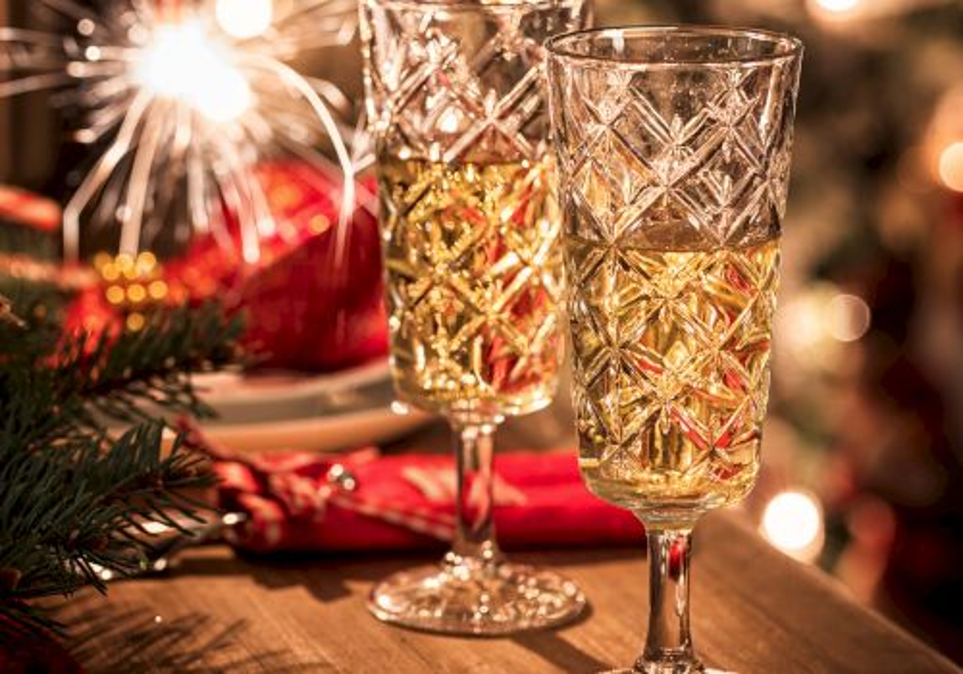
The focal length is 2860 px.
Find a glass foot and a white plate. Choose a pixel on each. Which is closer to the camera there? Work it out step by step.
Glass foot: pixel (476, 599), depth ≈ 91.0 cm
White plate: pixel (305, 409), depth ≈ 103.6 cm
Compare the depths: 91.0 < 103.6
Answer: glass foot
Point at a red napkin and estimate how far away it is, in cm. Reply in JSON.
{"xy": [409, 503], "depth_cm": 96.1}
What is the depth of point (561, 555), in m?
0.96
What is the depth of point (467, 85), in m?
0.90
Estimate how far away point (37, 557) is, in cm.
78.6
